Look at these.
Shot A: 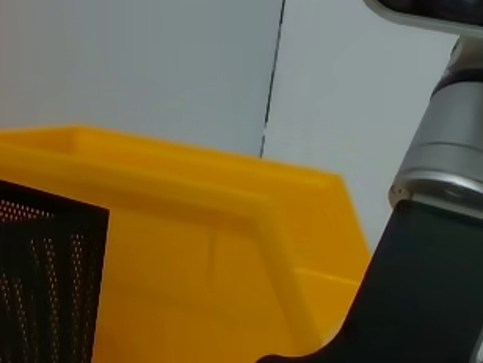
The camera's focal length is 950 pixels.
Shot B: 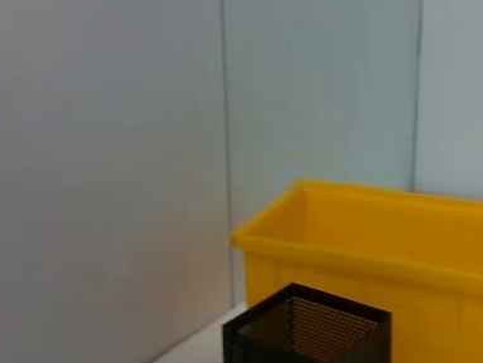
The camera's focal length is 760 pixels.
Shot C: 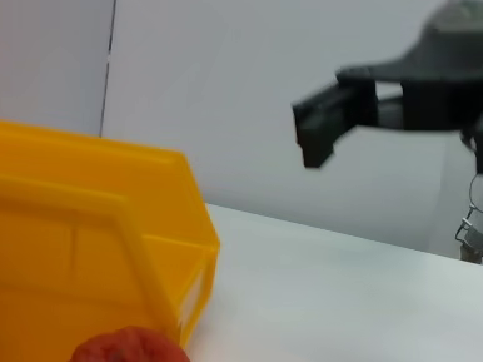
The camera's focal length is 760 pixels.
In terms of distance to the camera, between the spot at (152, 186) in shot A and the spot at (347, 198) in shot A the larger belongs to the spot at (347, 198) in shot A.
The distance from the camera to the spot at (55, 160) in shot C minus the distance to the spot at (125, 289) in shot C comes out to one hundred twenty-one millimetres.
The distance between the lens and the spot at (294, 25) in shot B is seven hundred one millimetres.
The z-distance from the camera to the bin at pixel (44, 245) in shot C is four hundred one millimetres.
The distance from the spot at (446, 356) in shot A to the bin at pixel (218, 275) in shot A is one hundred ninety-two millimetres.
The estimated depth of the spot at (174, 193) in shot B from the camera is five hundred ninety-six millimetres.
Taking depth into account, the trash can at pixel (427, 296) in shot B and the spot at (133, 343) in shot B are two hundred twenty-nine millimetres apart.
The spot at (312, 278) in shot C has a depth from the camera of six hundred seventy-six millimetres.
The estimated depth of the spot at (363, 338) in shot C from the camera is five hundred sixty-three millimetres.
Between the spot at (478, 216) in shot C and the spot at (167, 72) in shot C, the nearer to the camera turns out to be the spot at (167, 72) in shot C.
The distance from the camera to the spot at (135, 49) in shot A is seven hundred fifty-nine millimetres.
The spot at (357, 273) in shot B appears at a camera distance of four hundred ninety-nine millimetres.
